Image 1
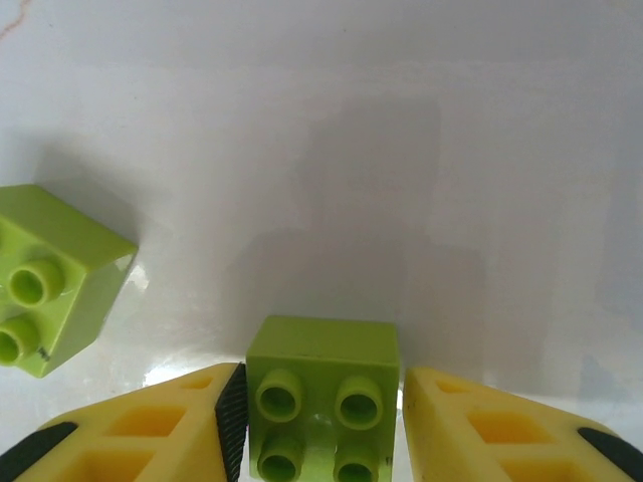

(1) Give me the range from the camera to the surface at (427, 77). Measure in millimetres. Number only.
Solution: 84
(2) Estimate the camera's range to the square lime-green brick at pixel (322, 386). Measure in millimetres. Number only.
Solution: 82
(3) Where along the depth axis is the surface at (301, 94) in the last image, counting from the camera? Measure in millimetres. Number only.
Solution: 88
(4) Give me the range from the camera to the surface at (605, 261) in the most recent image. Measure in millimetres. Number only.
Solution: 88
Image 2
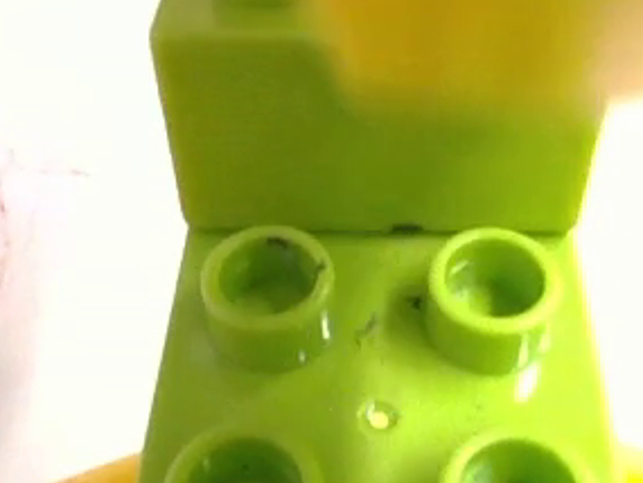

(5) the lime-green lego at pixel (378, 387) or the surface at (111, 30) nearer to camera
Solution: lime-green lego at pixel (378, 387)
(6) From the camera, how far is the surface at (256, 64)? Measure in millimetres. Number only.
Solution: 75
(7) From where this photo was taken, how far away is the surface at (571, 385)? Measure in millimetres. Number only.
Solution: 77
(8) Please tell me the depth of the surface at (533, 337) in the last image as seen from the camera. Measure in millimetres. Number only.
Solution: 75
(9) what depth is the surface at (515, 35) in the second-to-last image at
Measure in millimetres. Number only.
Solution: 80
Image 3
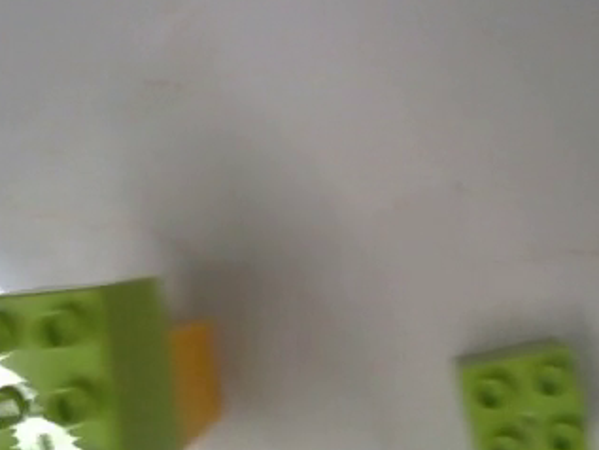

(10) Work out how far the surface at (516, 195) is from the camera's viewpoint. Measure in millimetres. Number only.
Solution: 215
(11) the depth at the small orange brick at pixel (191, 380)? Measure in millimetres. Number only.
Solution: 213
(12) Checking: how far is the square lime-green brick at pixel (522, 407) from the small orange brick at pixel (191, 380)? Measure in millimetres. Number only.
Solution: 93
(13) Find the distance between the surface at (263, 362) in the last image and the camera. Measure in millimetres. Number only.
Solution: 226
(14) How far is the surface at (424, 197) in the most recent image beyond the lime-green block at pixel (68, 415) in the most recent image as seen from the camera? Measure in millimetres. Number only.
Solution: 66
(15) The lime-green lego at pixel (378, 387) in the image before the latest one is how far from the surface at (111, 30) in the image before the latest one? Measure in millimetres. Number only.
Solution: 206
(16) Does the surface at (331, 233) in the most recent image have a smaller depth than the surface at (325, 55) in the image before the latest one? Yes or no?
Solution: No
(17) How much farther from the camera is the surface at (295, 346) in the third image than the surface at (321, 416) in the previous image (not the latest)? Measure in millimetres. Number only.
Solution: 149
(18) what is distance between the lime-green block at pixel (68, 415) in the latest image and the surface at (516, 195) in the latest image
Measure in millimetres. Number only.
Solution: 136
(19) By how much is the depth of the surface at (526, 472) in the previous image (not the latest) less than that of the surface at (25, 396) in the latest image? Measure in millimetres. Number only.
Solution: 84
